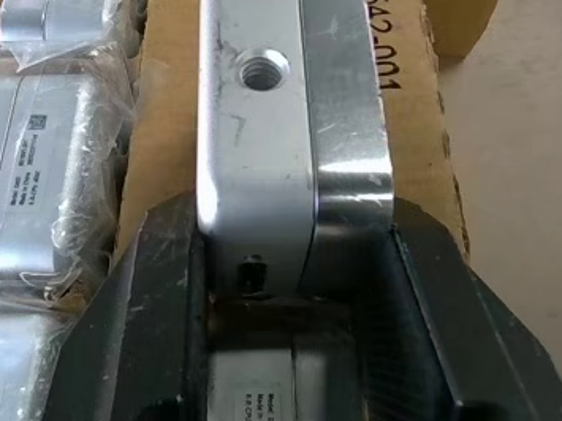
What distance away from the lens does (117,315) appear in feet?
0.224

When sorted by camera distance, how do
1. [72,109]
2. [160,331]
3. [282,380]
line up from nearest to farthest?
1. [160,331]
2. [282,380]
3. [72,109]

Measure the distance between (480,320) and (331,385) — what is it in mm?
26

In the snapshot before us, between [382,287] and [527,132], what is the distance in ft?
0.350

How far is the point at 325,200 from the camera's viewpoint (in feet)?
0.252

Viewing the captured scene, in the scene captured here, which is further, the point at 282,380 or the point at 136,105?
the point at 136,105

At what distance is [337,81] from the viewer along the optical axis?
85mm

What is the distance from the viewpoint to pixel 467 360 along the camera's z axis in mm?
64

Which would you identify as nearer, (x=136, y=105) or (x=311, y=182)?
(x=311, y=182)

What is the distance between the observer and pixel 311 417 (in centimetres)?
8.5

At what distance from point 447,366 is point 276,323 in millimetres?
32

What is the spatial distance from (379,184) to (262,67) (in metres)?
0.024

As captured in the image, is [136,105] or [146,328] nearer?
[146,328]

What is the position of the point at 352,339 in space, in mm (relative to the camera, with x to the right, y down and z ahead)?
(10, 18, 90)

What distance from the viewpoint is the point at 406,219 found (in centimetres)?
8.4

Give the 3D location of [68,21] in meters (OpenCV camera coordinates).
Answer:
(-0.042, -0.037, 0.118)

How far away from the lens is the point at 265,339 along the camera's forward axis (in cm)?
8.9

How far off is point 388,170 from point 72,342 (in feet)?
0.139

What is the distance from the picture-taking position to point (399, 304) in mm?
72

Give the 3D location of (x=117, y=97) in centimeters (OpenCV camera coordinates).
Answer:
(-3.1, -2.2, 11.5)

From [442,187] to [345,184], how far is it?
4.0 centimetres

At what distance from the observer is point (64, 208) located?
9.8cm

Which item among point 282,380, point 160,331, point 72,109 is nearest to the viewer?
point 160,331
